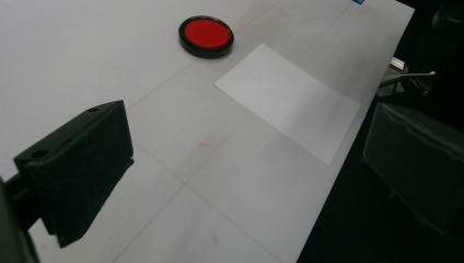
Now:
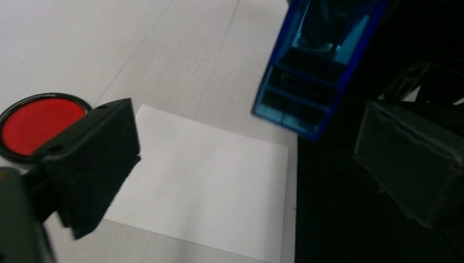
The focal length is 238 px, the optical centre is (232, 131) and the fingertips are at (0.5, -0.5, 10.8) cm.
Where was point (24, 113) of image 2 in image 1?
[195, 24]
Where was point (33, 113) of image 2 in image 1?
[200, 25]
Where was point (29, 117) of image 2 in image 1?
[197, 27]
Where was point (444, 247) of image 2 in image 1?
out of view
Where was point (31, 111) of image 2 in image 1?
[199, 24]
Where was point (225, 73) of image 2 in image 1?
[326, 45]
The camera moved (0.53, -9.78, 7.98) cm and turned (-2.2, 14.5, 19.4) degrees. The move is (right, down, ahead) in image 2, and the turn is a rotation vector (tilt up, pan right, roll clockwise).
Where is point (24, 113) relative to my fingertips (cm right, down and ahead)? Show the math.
Match in image 1: (195, 24)
Lens distortion: small
Corrected for the turn = (195, 24) rotated by (2.2, -14.5, -19.4) degrees = (89, 33)
Shift in y = 33 - 113 = -80 px
Pixels from centre = 33 - 131 = -98 px
Depth = (focal length * move down - pixels from centre * move ahead) / shift = (238 * (-9.78) - (-98) * 7.98) / (-80) = (-2327.64 - (-782.04)) / (-80) = -1545.6 / (-80) = 19.3 cm
Right of the camera = (x - centre x) * depth / focal length = (24 - 232) * 19.3 / 238 = -16.9 cm
Down from the camera = (y - centre y) * depth / focal length = (113 - 131) * 19.3 / 238 = -1.5 cm
Offset = (right, down, depth) - fingertips = (-16.9, -1.5, 19.3) - (0.5, -0.5, 10.8) = (-17.4, -1.0, 8.5) cm
Between the fingers? no
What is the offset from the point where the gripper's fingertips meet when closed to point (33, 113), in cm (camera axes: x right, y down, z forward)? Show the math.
Match in image 1: (200, 25)
Lens distortion: small
Corrected for the turn = (200, 25) rotated by (2.2, -14.5, -19.4) degrees = (95, 33)
Shift in y = 33 - 113 = -80 px
Pixels from centre = 33 - 131 = -98 px
Depth = (focal length * move down - pixels from centre * move ahead) / shift = (238 * (-9.78) - (-98) * 7.98) / (-80) = (-2327.64 - (-782.04)) / (-80) = -1545.6 / (-80) = 19.3 cm
Right of the camera ~ -16.3 cm
Down from the camera ~ -1.5 cm
Offset = (right, down, depth) - fingertips = (-16.3, -1.5, 19.3) - (0.5, -0.5, 10.8) = (-16.8, -1.0, 8.5) cm
Between the fingers? no
